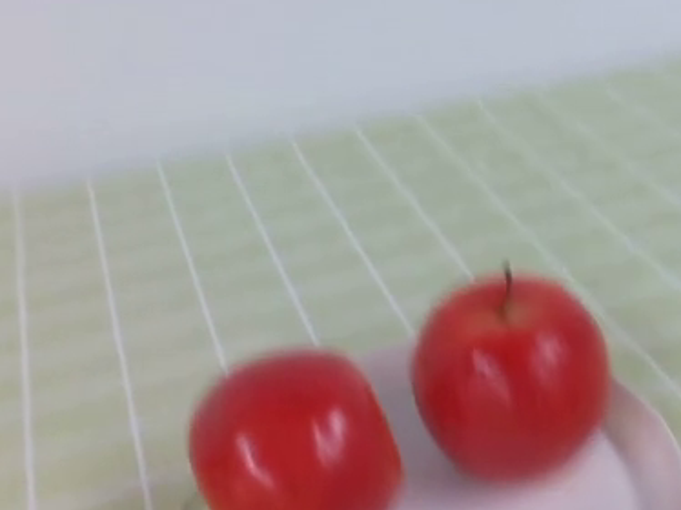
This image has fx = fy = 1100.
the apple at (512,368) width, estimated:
0.08 m
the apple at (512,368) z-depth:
0.41 m
